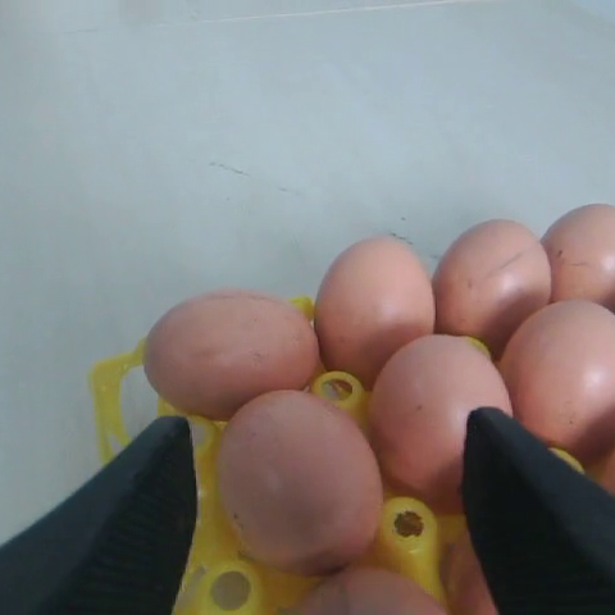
- how far in front of the tool tip is the tray @ (118, 385), along the approach
Measure in millimeters. Digits only.
= 91
- Please give the three-axis offset from the jaws to the egg @ (296, 481). Measure in millimeters. Digits only. Positive means right and down and forward.
= [-7, 27, 29]
- Left or right of the gripper: the tray @ (118, 385)?
= left
